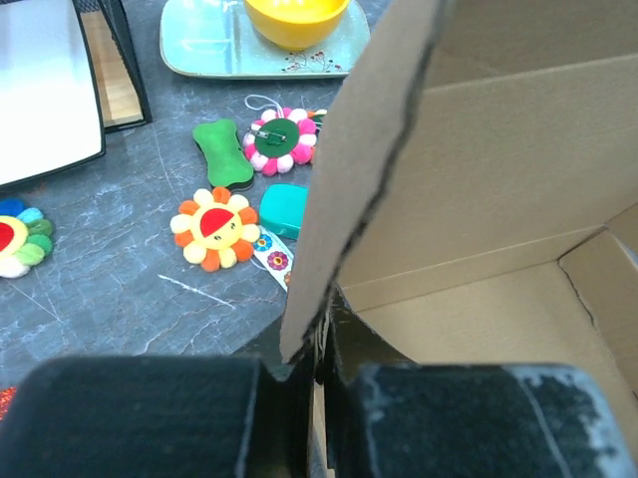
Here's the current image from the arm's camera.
Query: The point at (282, 128): less than 71 centimetres from camera?
Result: yes
Query: Measured from the camera, is the point at (110, 105) farther than the point at (188, 247)?
Result: yes
Query: Between the point at (584, 155) and the point at (100, 353), which is nearer the lens?
Result: point at (584, 155)
